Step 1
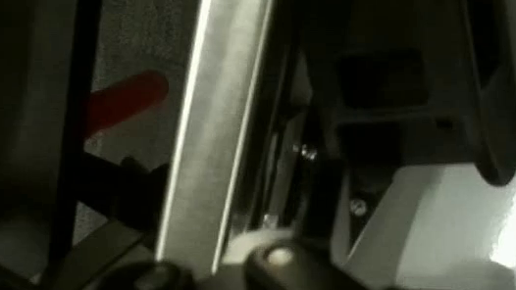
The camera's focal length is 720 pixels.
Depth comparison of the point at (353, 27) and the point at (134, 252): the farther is the point at (134, 252).
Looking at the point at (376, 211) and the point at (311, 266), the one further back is the point at (376, 211).
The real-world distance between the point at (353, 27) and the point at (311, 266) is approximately 8.0 centimetres.
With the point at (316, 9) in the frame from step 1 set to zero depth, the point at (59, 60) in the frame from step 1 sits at 10.3 centimetres.
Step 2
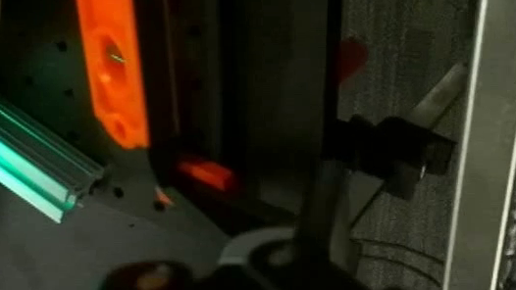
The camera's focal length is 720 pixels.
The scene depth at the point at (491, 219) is 21.7 centimetres.
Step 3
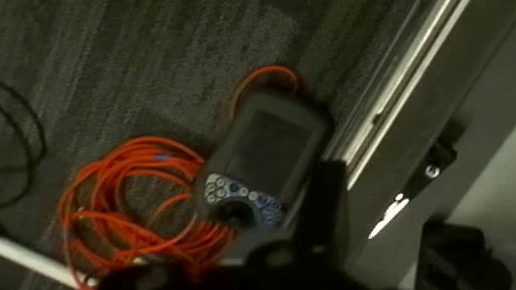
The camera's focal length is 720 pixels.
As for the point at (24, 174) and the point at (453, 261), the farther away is the point at (24, 174).
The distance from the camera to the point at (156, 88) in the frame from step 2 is 31.9 centimetres.
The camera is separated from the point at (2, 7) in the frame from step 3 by 134.4 centimetres.
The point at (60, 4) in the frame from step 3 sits 131.0 centimetres from the camera.
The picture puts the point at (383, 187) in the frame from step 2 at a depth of 38.4 centimetres.
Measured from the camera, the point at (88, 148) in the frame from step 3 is 146.9 centimetres away.
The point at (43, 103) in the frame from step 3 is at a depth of 143.6 centimetres.
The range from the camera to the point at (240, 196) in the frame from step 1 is 19.1 centimetres.
